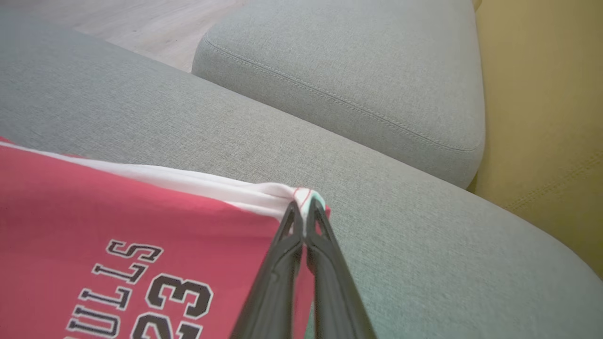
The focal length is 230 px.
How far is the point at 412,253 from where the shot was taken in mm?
192

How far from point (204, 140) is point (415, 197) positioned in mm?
219

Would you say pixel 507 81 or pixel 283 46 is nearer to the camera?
pixel 283 46

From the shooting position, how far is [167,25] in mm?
1131

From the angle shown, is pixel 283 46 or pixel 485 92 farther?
pixel 485 92

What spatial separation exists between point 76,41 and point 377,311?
19.33 inches

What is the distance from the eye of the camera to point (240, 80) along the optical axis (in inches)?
15.84

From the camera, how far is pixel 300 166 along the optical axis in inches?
8.98

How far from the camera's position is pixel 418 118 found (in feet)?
1.209

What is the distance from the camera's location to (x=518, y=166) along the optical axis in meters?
0.365

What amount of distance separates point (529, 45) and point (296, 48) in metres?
0.495

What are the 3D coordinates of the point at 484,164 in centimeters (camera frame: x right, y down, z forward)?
(34.7, -4.6, 43.1)

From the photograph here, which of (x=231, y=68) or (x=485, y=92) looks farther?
(x=485, y=92)

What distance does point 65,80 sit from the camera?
0.814ft

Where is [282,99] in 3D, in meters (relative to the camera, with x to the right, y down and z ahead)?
(-0.033, -0.151, 0.394)

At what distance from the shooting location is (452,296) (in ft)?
0.573

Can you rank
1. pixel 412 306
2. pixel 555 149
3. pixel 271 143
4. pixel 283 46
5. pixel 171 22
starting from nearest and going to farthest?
pixel 412 306, pixel 271 143, pixel 555 149, pixel 283 46, pixel 171 22

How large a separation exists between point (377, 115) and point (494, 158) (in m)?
0.251

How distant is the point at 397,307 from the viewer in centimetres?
16.1

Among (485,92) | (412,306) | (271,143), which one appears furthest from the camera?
(485,92)

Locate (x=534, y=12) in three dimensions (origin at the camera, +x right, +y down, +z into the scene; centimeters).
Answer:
(53.5, -40.4, 49.0)

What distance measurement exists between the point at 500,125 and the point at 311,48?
39.8 cm

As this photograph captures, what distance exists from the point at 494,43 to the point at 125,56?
88.5cm
